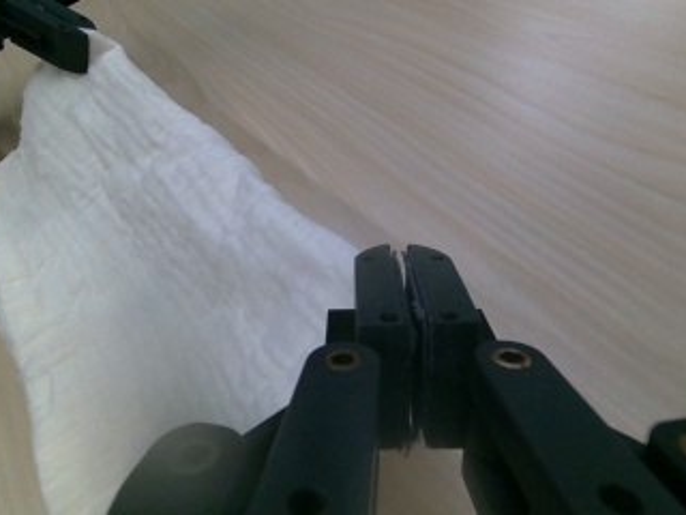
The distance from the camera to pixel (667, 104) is 204 millimeters.
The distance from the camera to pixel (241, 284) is 183 millimeters.
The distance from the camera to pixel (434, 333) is 78 millimeters.
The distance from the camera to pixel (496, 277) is 174 millimeters.
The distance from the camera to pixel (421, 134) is 231 millimeters.
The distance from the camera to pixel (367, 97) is 258 millimeters.
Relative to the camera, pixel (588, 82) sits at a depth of 224 millimeters.
